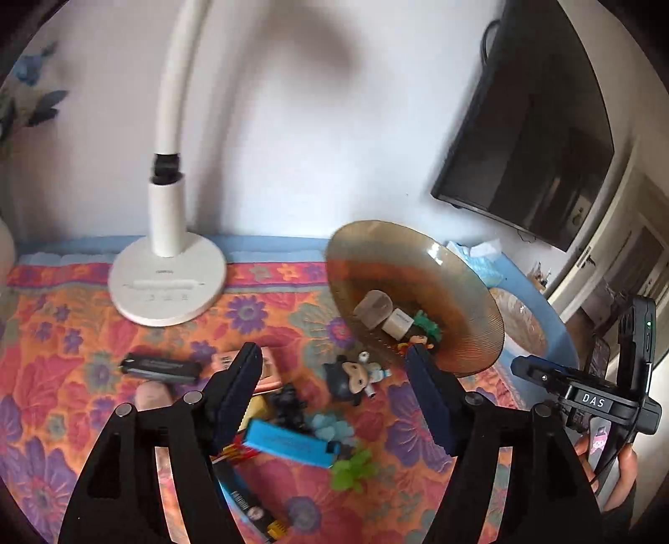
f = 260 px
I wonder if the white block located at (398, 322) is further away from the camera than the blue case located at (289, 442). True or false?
true
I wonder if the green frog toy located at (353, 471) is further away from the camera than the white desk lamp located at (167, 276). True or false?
false
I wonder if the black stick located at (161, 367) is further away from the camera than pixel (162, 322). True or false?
false
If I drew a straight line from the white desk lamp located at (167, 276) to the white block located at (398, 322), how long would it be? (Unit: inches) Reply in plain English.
The distance from the white desk lamp located at (167, 276) to the white block located at (398, 322) is 11.3 in.
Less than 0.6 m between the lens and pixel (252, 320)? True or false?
true
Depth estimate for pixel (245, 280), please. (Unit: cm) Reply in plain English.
The range from the camera to pixel (245, 280) is 31.6 cm.
